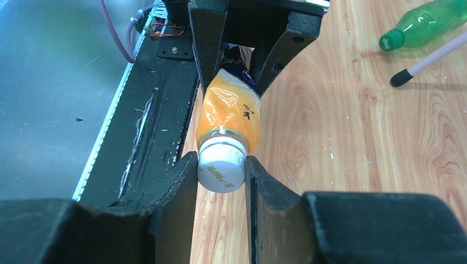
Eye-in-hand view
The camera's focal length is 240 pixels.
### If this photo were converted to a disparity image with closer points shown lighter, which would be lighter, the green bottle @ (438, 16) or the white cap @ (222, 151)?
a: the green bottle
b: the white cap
b

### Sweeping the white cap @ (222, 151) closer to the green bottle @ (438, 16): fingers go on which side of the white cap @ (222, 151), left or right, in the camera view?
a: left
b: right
a

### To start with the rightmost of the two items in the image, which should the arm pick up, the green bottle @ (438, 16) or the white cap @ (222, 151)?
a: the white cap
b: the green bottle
b

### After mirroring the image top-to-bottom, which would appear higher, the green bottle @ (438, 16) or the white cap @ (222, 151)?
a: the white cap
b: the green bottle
a

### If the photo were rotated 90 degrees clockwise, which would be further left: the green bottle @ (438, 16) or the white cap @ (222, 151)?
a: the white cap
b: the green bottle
a

